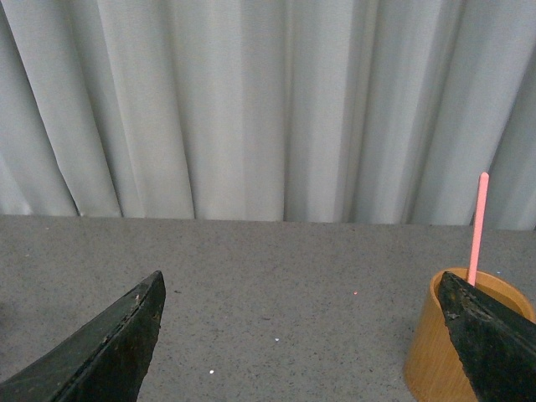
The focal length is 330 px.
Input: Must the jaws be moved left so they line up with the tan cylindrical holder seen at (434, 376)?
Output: No.
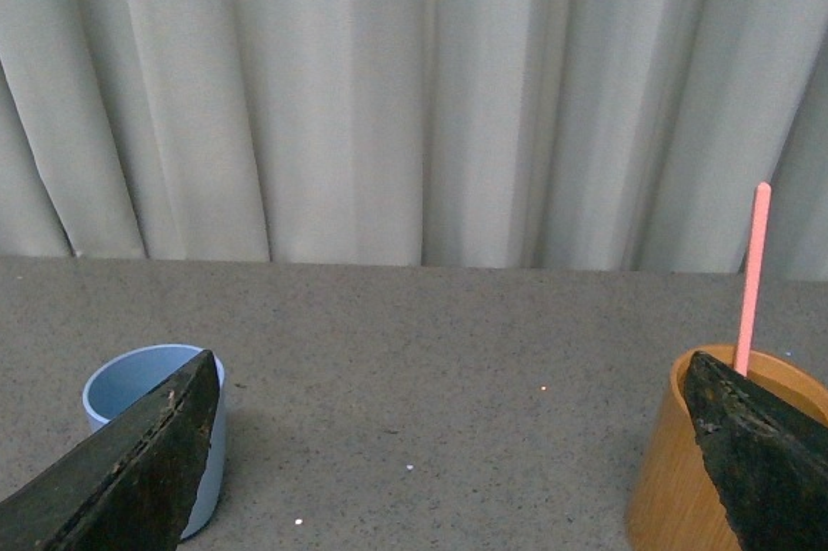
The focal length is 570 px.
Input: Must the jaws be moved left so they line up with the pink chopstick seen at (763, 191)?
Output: No.
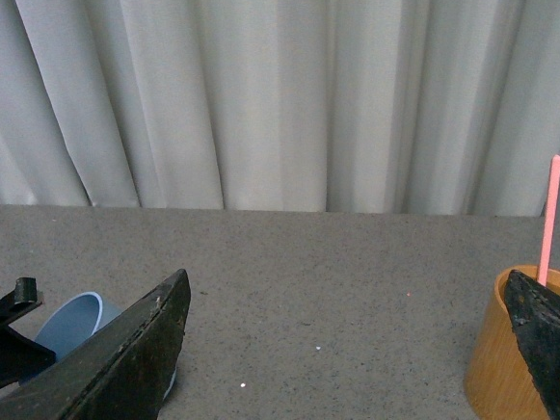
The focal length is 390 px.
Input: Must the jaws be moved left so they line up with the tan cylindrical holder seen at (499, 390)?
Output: No.
